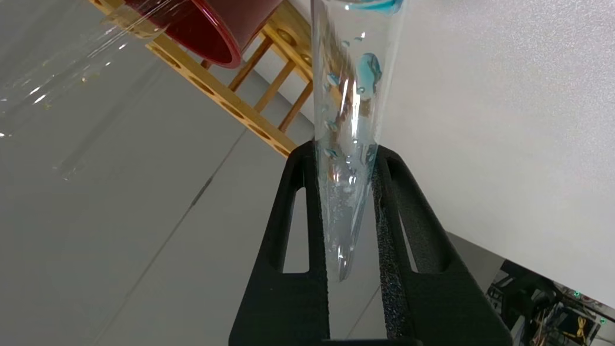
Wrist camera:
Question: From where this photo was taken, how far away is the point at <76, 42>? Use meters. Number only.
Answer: 0.399

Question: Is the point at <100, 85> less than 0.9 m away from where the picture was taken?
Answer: yep

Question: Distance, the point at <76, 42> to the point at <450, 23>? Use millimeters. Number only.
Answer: 384

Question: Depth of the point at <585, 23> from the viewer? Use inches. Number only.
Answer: 5.7

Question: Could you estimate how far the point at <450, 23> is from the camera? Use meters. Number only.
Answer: 0.192

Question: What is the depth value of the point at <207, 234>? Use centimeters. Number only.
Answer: 54.7

